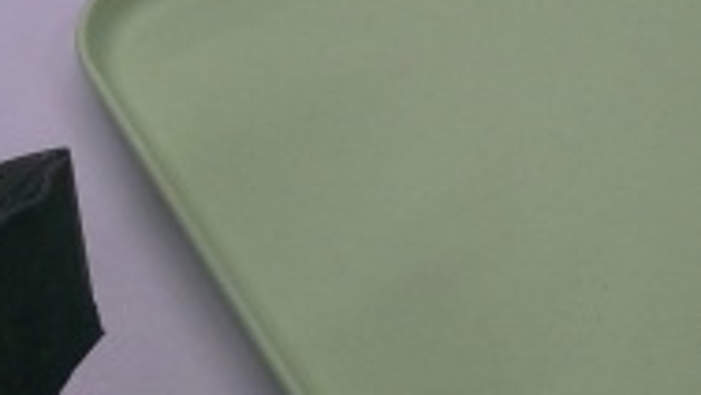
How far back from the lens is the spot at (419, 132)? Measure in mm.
Estimated at 234 mm.
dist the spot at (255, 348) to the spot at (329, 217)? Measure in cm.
Around 4.1 cm.
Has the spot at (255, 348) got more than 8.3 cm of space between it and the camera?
yes
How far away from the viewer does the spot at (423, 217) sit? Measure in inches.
8.6 in, roughly.
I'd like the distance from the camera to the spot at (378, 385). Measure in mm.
I'd estimate 192 mm.
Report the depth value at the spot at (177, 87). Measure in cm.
Roughly 23.8 cm from the viewpoint.
